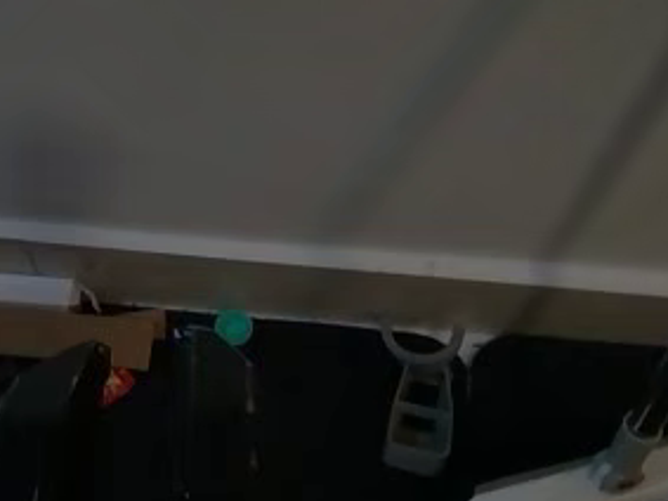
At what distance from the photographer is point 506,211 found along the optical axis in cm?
69.1

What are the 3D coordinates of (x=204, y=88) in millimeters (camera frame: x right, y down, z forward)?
(-80, -99, 576)

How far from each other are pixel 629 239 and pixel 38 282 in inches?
18.53

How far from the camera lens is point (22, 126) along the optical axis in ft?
2.037

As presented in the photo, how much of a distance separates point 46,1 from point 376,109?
207mm

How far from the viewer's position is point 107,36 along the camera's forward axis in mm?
539

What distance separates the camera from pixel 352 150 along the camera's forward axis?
629 mm

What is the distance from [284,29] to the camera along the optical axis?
53.1 centimetres

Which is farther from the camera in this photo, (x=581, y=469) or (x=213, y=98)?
(x=581, y=469)

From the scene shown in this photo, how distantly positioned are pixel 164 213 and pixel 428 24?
27.8 cm

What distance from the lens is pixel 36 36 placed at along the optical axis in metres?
0.541

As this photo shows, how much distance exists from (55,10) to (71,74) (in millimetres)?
55

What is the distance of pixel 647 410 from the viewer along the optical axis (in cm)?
62.2

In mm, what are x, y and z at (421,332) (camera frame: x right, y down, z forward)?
(72, 69, 826)

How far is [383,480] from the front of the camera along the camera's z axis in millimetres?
765

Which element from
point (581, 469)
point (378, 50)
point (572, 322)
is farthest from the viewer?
point (572, 322)

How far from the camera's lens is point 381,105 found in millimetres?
585

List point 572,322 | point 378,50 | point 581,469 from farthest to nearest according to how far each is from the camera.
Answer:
1. point 572,322
2. point 581,469
3. point 378,50

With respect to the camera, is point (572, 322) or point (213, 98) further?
point (572, 322)

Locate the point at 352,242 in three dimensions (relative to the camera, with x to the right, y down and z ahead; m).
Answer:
(0.012, -0.007, 0.737)

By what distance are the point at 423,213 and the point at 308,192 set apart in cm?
8.6

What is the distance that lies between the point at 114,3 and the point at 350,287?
0.334 meters

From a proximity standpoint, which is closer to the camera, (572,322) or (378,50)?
(378,50)
